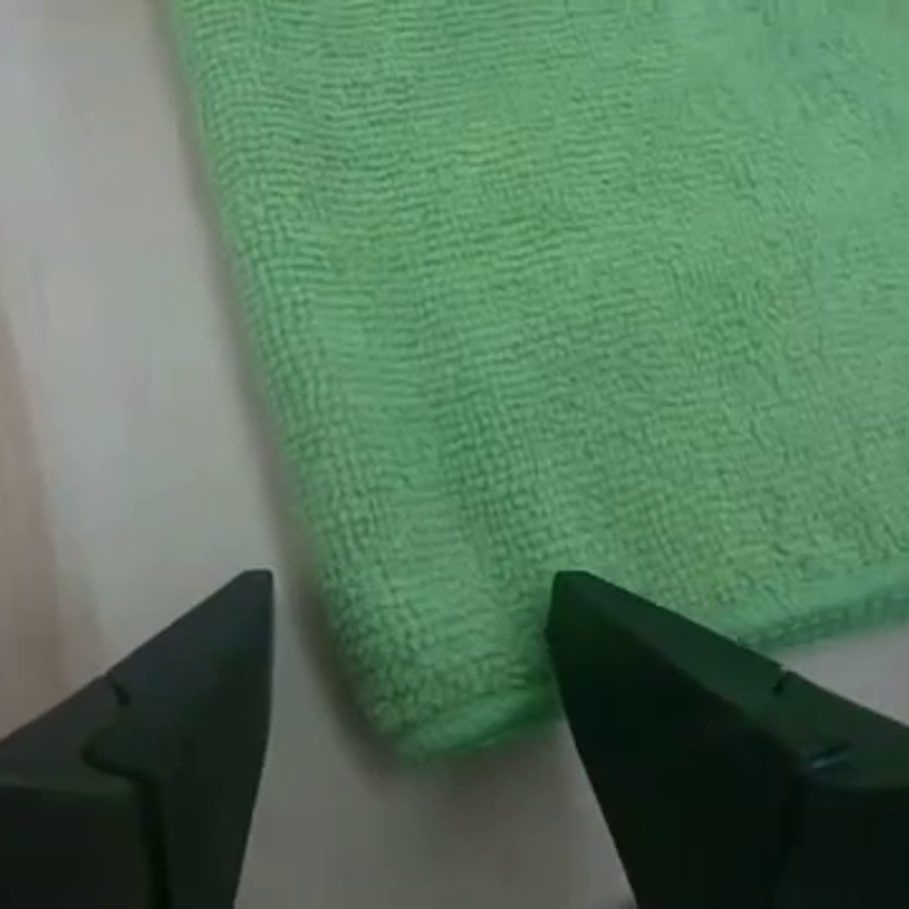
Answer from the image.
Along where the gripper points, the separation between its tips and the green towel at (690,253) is 4 cm.
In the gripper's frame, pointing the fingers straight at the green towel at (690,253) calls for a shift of 4 cm right and 4 cm up.
